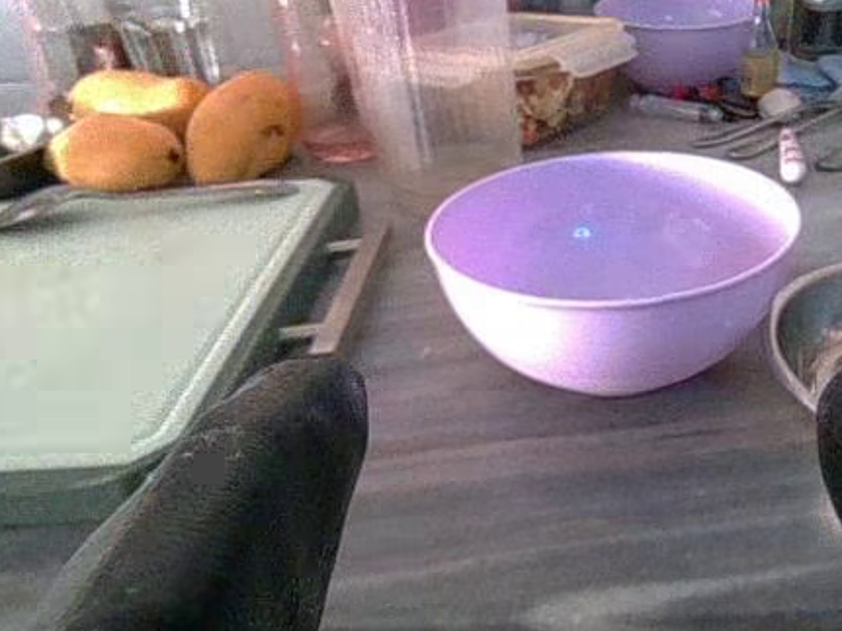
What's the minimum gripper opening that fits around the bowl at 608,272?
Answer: 11.7 centimetres
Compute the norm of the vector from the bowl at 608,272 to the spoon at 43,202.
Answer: 36.0 centimetres
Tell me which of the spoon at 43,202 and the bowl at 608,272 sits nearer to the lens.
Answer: the bowl
